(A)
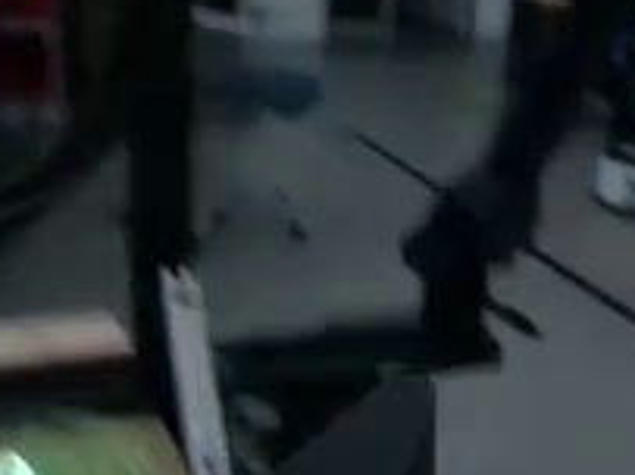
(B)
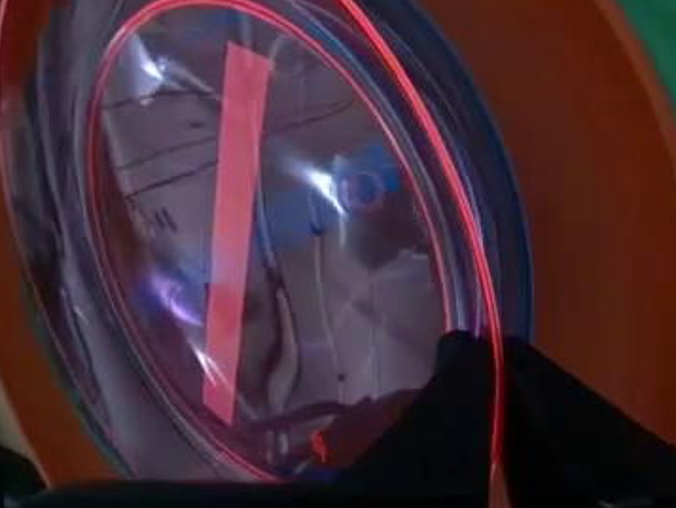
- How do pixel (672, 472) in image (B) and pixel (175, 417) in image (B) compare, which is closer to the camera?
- pixel (672, 472) in image (B)
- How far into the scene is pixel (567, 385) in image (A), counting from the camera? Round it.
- 296 centimetres
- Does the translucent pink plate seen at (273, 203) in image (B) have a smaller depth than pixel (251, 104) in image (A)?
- yes
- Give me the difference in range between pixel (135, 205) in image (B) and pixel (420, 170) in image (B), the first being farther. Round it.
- 4 centimetres
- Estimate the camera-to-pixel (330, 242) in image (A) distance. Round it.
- 396 centimetres
